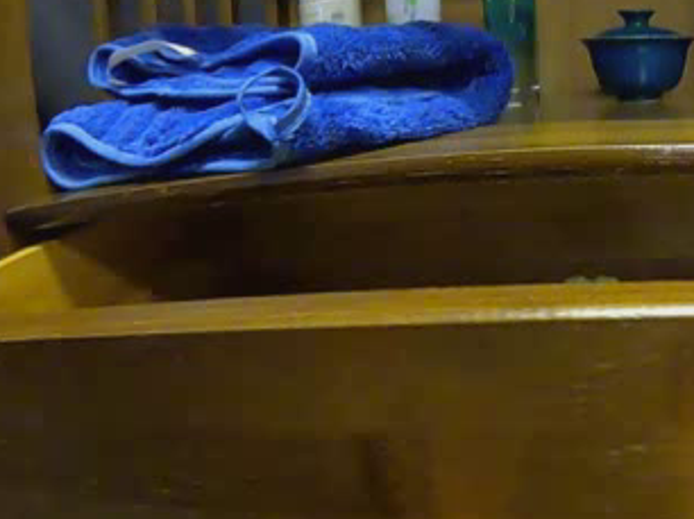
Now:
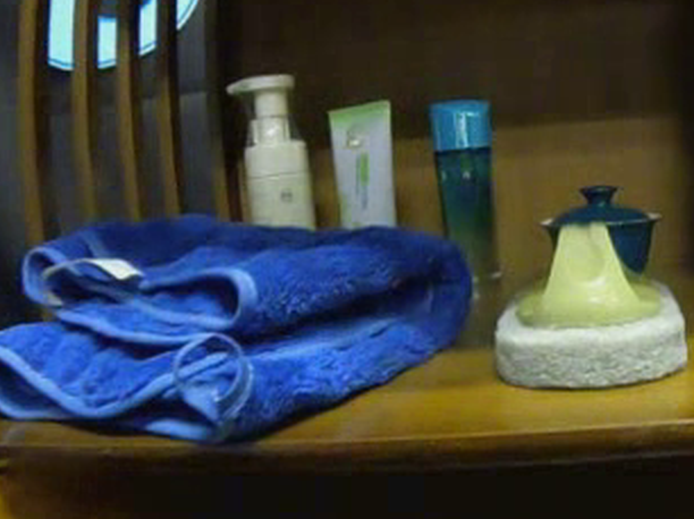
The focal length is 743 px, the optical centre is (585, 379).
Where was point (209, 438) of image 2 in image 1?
[263, 165]
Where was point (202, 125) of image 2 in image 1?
out of view
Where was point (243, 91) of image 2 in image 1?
out of view
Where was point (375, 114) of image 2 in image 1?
out of view
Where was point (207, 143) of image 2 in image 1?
out of view
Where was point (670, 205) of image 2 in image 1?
out of view
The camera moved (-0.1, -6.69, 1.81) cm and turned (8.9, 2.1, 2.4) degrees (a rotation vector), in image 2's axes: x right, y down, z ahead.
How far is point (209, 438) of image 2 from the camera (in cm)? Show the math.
In image 1: (263, 165)
Lens distortion: too large to triangulate
Depth by eye ~ 22.3 cm
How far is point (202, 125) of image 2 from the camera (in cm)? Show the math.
In image 1: out of view, so can't triangulate
Depth by eye ~ 47.4 cm
